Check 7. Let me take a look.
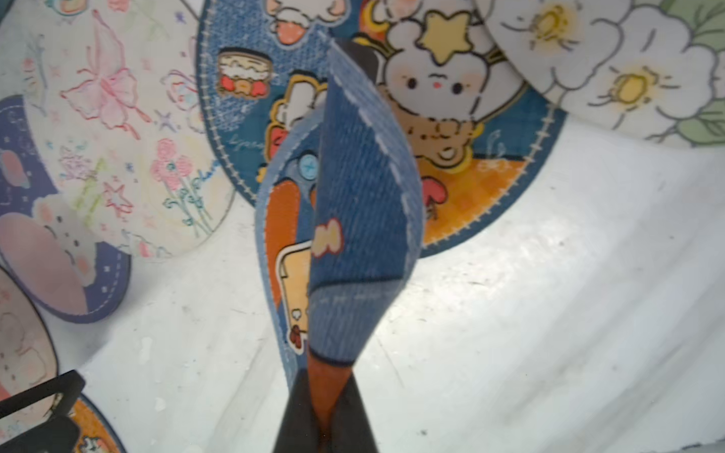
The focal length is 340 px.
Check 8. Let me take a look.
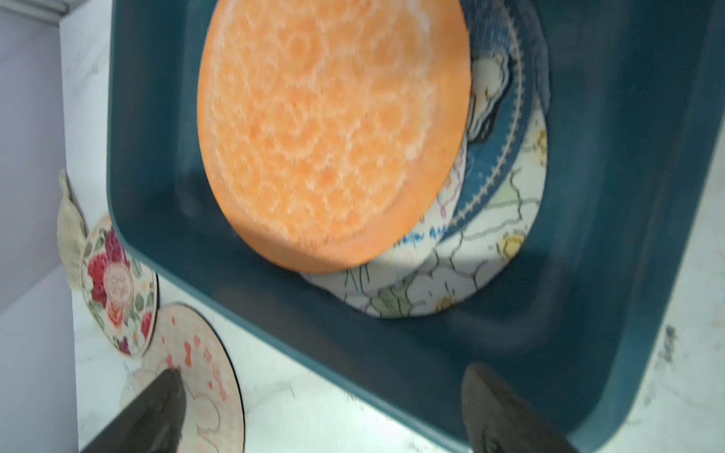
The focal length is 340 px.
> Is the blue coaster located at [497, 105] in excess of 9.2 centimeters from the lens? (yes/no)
Yes.
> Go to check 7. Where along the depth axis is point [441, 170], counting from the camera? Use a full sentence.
The photo places point [441, 170] at a depth of 16.9 centimeters.
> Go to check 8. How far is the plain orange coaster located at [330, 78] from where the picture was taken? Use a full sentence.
The distance from the camera to the plain orange coaster located at [330, 78] is 19.6 centimeters.
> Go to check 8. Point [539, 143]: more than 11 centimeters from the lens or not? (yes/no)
Yes.
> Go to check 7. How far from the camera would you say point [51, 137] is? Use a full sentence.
Looking through the camera, point [51, 137] is about 22.2 centimeters away.
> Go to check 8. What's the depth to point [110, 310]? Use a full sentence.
The distance between the lens and point [110, 310] is 42.5 centimeters.
